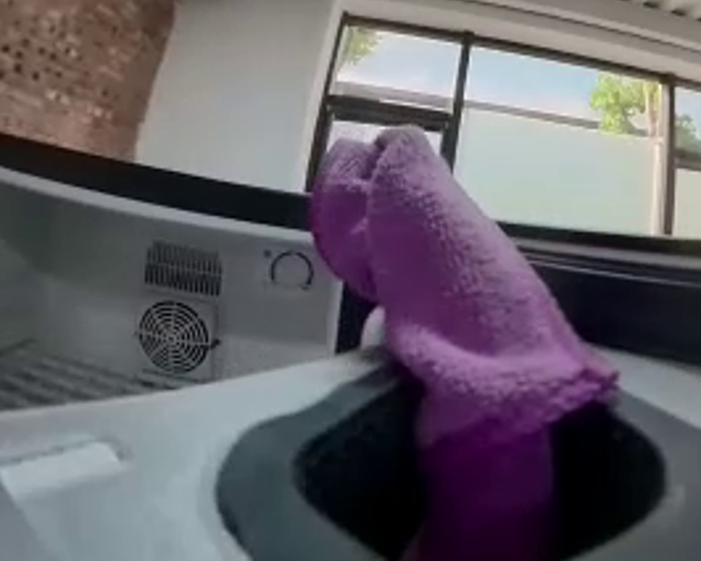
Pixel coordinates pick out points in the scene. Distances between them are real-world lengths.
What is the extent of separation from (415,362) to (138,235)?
44.0 cm

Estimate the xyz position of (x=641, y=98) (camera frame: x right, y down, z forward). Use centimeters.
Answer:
(207.8, -123.9, 214.5)

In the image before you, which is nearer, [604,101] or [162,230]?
[162,230]

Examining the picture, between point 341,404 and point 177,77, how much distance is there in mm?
2952

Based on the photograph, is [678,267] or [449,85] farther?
[449,85]

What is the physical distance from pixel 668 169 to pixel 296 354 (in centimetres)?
291.6

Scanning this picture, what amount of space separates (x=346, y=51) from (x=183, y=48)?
1.111 m

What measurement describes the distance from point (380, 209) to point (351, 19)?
289.3cm

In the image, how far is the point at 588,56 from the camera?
2.140 m

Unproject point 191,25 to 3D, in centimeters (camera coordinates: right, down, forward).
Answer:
(-118.7, -159.1, 238.9)

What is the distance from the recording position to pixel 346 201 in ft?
0.367

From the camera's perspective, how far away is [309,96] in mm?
2363

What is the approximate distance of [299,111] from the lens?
2395 mm

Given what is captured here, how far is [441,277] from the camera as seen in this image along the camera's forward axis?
92mm

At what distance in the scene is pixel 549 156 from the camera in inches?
93.50

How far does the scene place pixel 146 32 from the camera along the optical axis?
86.87 inches

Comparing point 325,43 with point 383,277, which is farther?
point 325,43

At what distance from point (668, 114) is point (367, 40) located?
2.298 metres

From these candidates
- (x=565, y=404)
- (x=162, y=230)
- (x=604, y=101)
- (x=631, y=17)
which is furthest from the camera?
(x=604, y=101)

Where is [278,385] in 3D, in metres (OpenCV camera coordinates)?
(-0.016, 0.023, 0.094)

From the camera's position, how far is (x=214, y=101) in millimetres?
2459

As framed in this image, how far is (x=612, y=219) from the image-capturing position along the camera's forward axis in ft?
7.802

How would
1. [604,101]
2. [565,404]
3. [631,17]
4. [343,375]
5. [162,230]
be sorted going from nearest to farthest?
[565,404]
[343,375]
[162,230]
[631,17]
[604,101]
